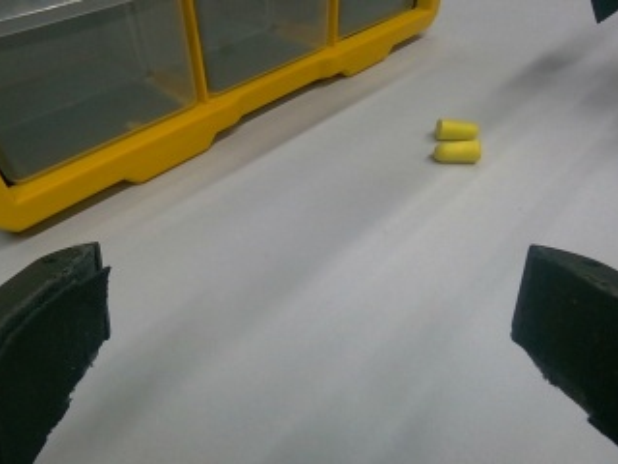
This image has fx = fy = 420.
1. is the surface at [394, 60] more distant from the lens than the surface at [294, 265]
Yes.
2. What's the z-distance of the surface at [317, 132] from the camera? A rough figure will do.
279 millimeters.
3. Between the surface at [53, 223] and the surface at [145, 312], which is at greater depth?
The surface at [53, 223].
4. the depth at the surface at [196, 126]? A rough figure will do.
245 millimeters.
